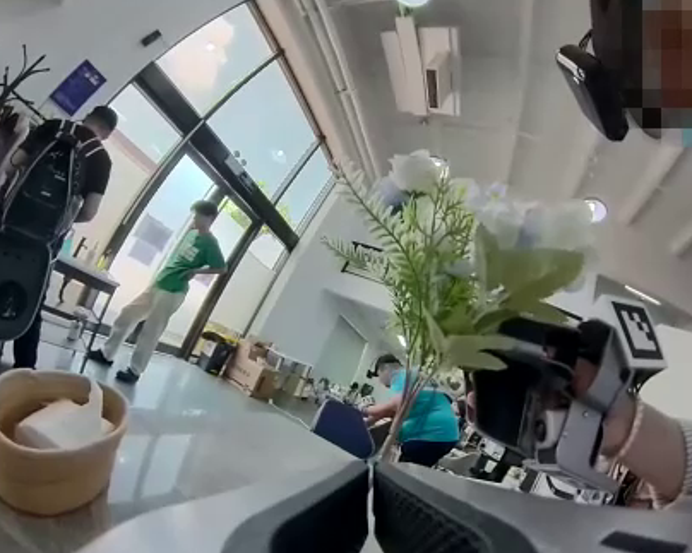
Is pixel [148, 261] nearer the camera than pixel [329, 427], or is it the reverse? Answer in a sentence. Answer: Weighing pixel [148, 261] against pixel [329, 427] for camera distance, the nearer is pixel [329, 427].
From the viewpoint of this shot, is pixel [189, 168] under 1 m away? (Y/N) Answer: N
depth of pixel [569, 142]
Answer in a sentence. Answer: The distance from the camera to pixel [569, 142] is 4.05 m.
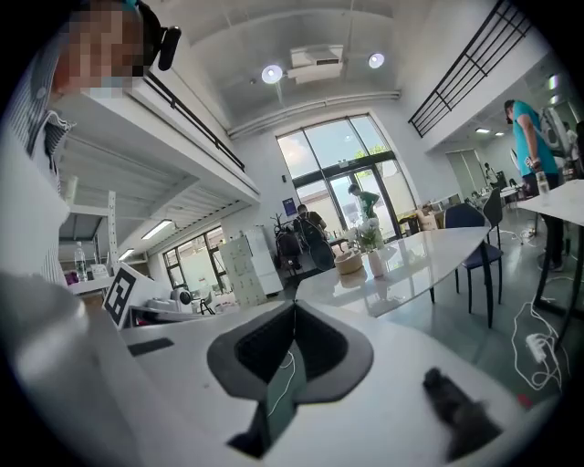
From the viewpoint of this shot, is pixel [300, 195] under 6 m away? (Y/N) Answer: Y
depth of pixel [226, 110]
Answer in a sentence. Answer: The distance from the camera to pixel [226, 110] is 3.33 m.
